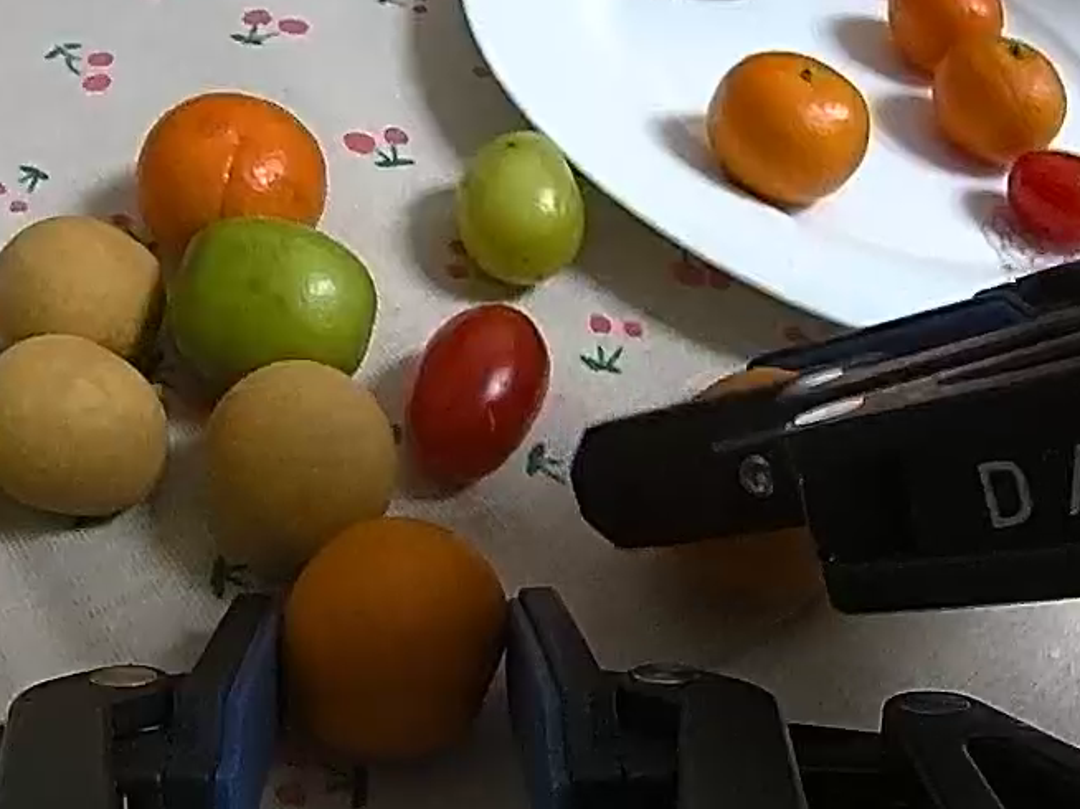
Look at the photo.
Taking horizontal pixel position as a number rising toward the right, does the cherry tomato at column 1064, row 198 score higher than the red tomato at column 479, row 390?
yes
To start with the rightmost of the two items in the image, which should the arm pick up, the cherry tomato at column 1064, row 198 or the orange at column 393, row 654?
the cherry tomato
